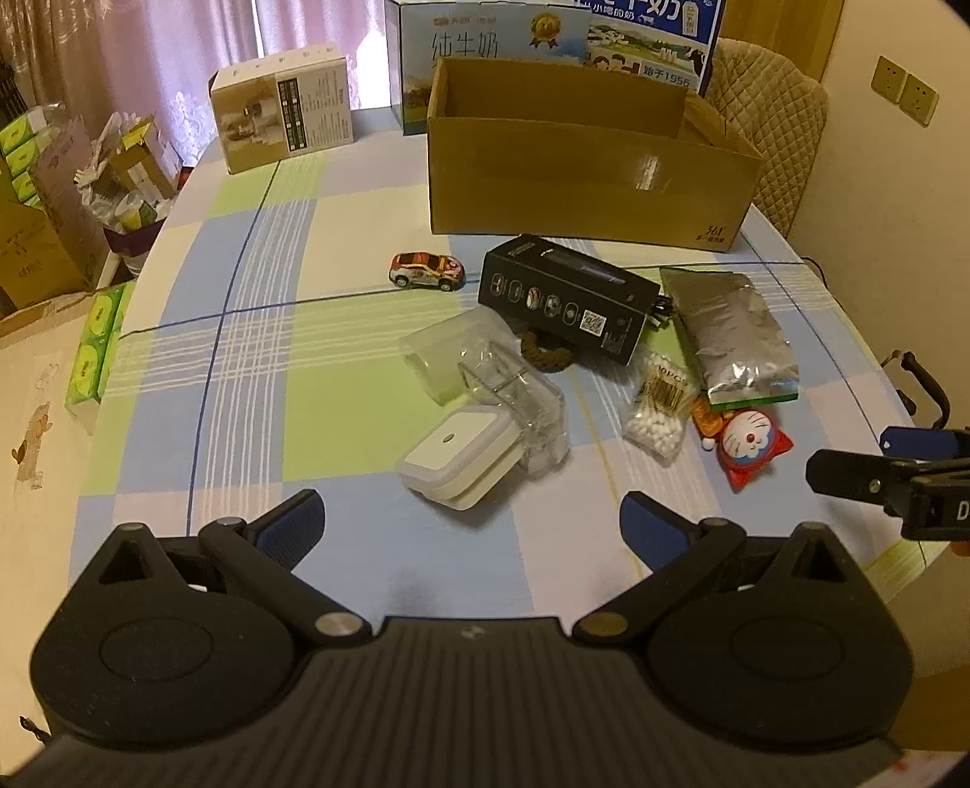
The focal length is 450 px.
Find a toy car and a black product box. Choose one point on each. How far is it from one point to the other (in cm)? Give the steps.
Toy car: pixel (442, 272), depth ≈ 37.8 cm
Black product box: pixel (561, 291), depth ≈ 30.8 cm
Gap in the image plane ≈ 9.3 cm
Depth gap = 37.8 − 30.8 = 7.0 cm
Straight-line distance = √(gap in the image plane² + depth gap²) = √(9.3² + 7.0²) = 11.6 cm
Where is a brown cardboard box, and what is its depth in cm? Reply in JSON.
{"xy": [540, 149], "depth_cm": 34.6}
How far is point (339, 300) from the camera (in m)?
0.375
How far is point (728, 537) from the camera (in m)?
0.082
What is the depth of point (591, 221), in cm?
41.3
